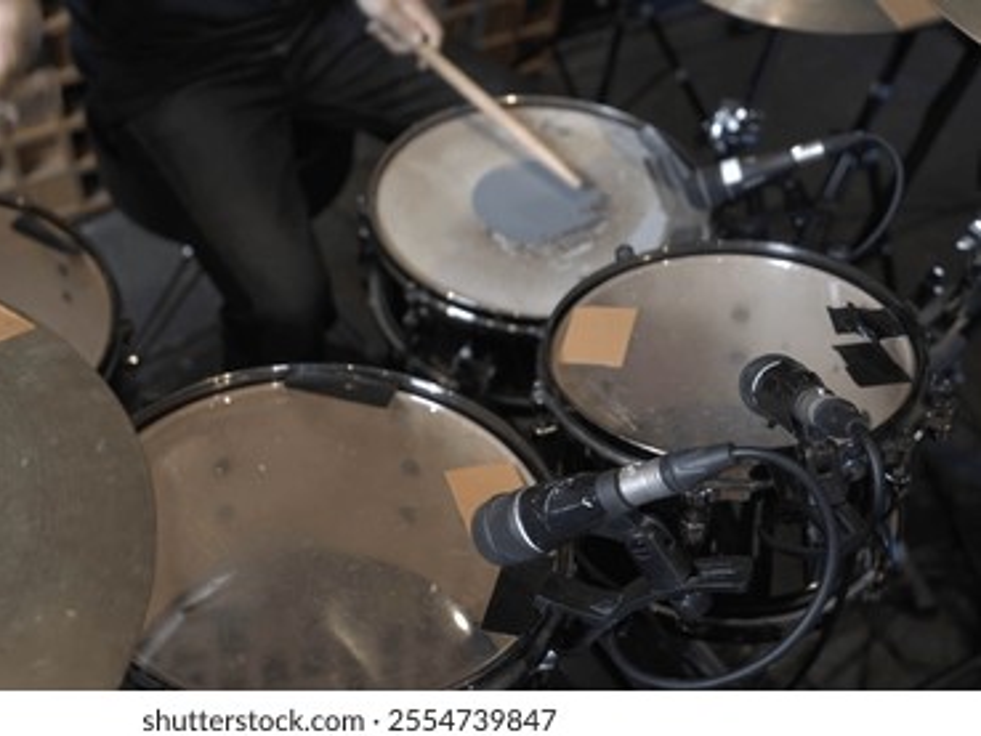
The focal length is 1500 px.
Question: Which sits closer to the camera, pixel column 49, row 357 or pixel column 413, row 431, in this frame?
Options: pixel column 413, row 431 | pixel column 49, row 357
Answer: pixel column 49, row 357

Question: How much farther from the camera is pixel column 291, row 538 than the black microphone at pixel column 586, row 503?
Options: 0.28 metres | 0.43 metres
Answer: 0.28 metres

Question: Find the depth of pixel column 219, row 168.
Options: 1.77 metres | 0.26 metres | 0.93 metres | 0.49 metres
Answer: 1.77 metres

